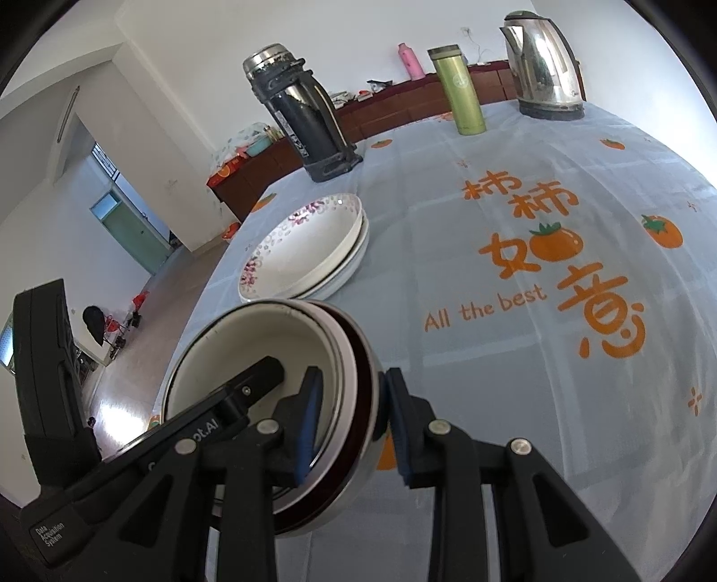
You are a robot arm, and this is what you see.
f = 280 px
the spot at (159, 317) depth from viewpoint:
311 centimeters
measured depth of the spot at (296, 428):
8 centimeters
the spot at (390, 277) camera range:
27 centimeters
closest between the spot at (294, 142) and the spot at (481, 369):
The spot at (481, 369)
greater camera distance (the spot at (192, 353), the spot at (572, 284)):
The spot at (572, 284)
